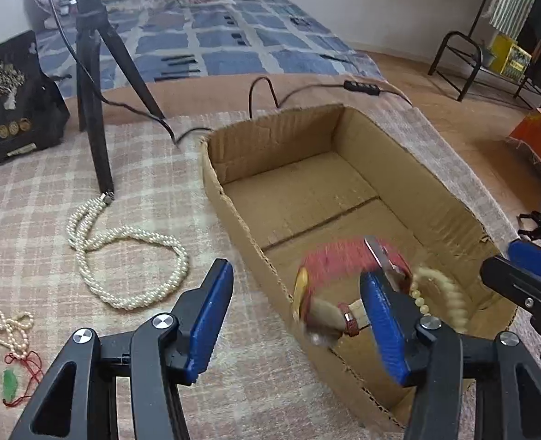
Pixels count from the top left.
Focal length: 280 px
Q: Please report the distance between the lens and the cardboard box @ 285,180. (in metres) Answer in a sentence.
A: Seen from the camera, the cardboard box @ 285,180 lies at a depth of 0.280 metres.
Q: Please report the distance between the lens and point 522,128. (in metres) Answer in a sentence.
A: Seen from the camera, point 522,128 lies at a depth of 0.997 metres.
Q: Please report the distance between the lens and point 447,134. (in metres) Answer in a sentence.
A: Seen from the camera, point 447,134 lies at a depth of 1.041 metres.
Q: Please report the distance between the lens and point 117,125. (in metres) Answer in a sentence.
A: Seen from the camera, point 117,125 lies at a depth of 0.303 metres.
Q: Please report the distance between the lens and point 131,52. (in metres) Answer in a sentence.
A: Seen from the camera, point 131,52 lies at a depth of 0.469 metres.
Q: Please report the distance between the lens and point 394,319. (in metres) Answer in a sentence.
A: Seen from the camera, point 394,319 lies at a depth of 0.078 metres.
